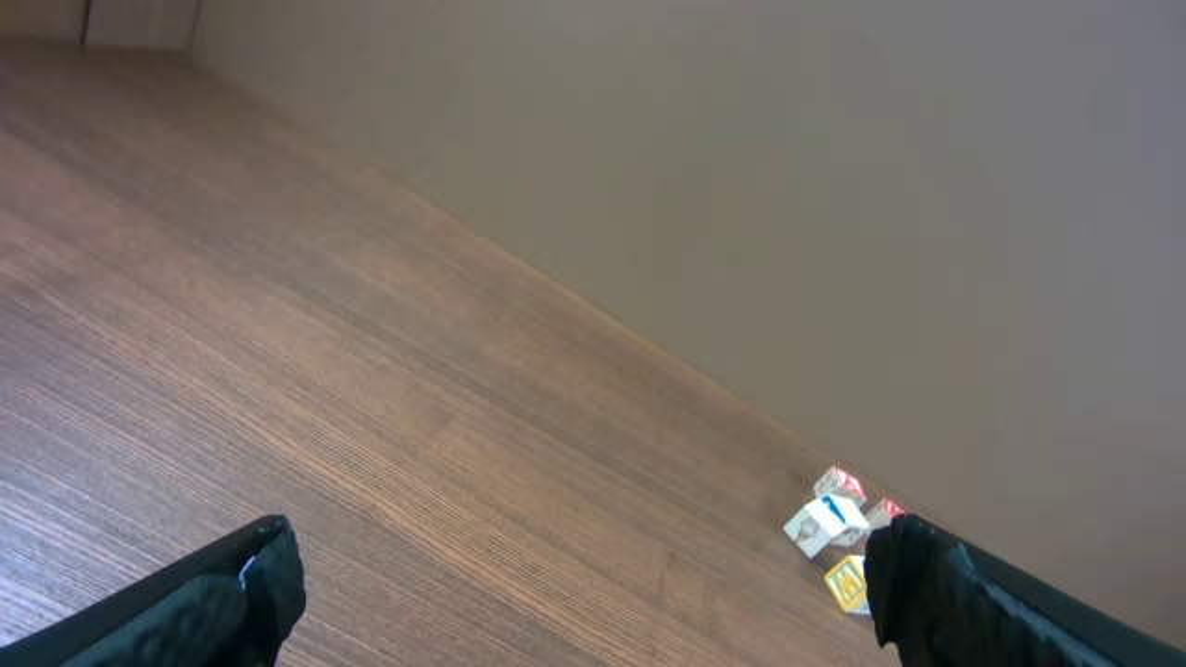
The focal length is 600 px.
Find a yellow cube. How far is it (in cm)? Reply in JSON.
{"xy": [845, 577], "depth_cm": 44.4}
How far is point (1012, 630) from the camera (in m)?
0.069
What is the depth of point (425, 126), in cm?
61.4
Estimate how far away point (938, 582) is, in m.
0.083
